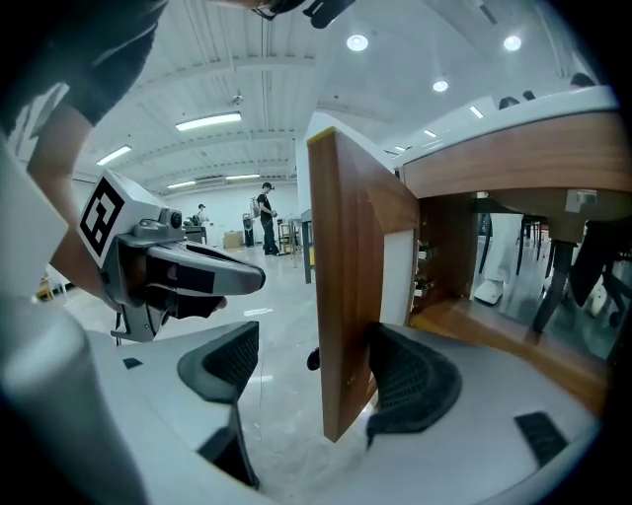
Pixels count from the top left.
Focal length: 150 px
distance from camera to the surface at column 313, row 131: 121 inches
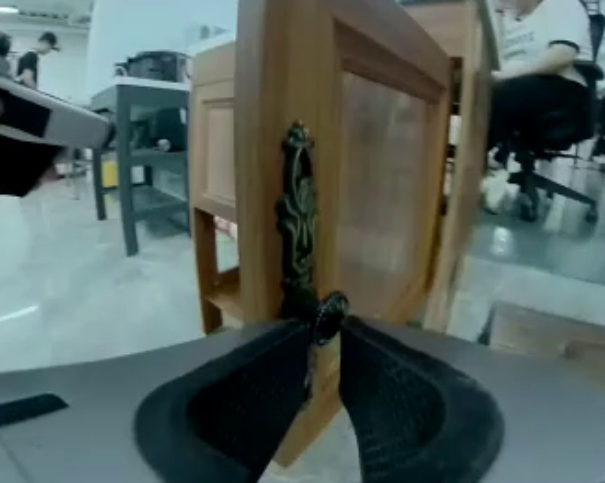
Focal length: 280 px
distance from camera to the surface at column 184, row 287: 41 inches
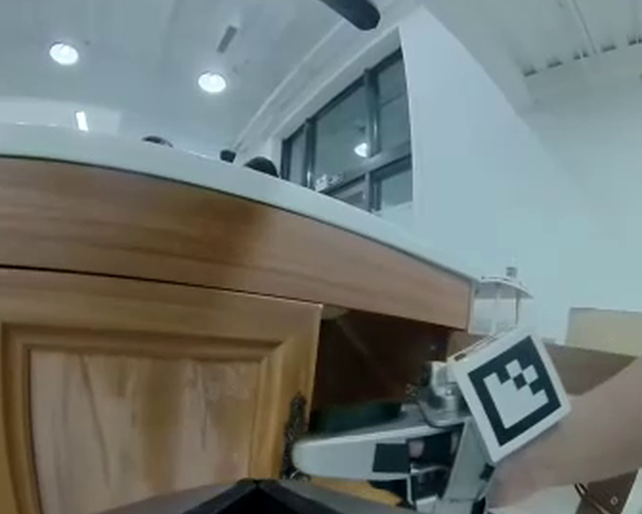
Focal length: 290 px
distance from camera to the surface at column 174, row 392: 7 inches
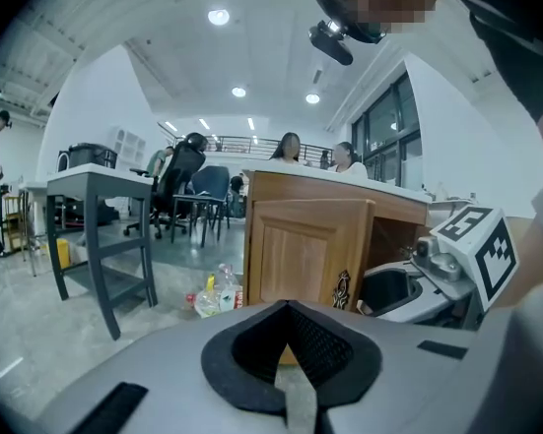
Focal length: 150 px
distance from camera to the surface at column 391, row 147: 121 inches
